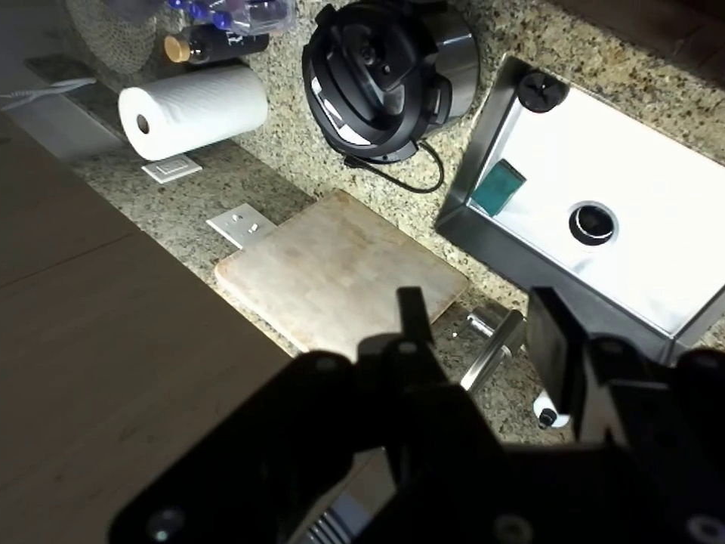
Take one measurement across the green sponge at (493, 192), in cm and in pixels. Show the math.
True size: about 10.8 cm
Opposite edges: (481, 207), (513, 168)
Apparent size = sqrt((513 - 481)^2 + (207 - 168)^2) = 50 px
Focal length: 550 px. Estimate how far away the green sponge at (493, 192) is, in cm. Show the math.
Distance from the camera = focal length * true size / apparent size = 550 * 10.8 / 50 = 118.8 cm
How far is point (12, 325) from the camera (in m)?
0.549
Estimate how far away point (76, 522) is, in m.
0.452
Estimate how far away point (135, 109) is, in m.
1.152
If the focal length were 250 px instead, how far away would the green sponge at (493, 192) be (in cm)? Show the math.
Distance from the camera = focal length * true size / apparent size = 250 * 10.8 / 50 = 54.0 cm
